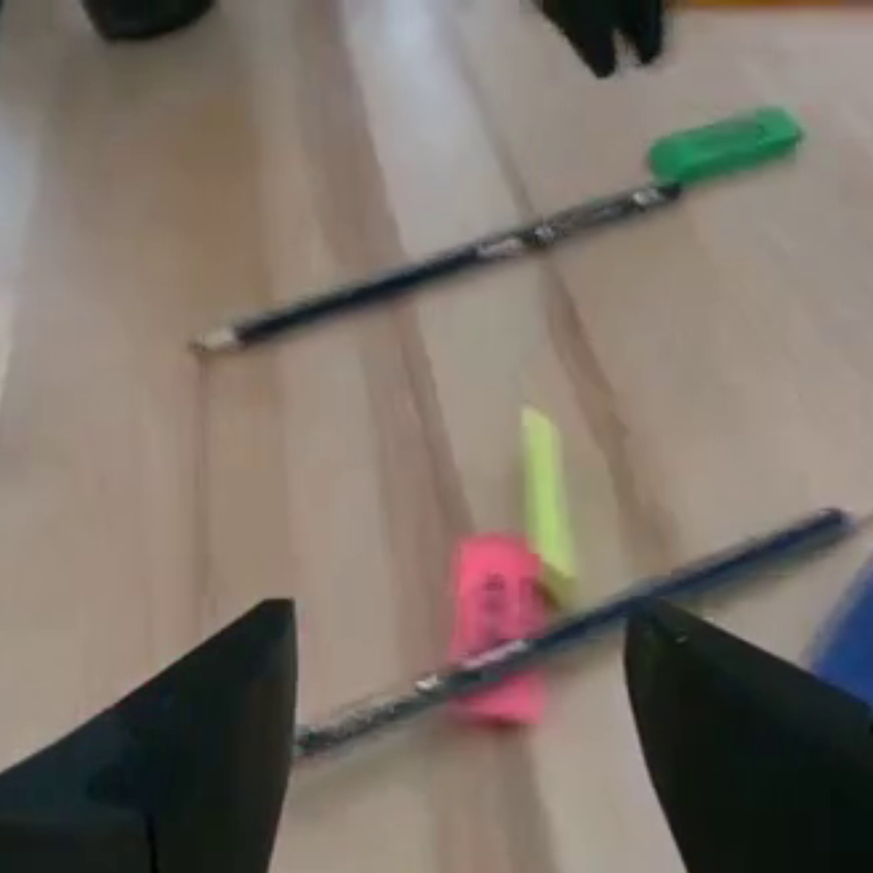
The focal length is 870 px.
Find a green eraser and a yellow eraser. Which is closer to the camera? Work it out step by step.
Green eraser: at (722, 142), depth ~ 29.7 cm
Yellow eraser: at (546, 499), depth ~ 21.2 cm
Comparison: 21.2 < 29.7
Closer: yellow eraser
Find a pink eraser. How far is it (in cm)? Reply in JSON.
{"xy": [493, 632], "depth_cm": 20.4}
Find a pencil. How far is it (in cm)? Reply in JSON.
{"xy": [589, 626], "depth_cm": 20.5}
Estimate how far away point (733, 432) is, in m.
0.232
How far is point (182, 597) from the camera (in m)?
0.231
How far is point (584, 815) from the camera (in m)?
0.182
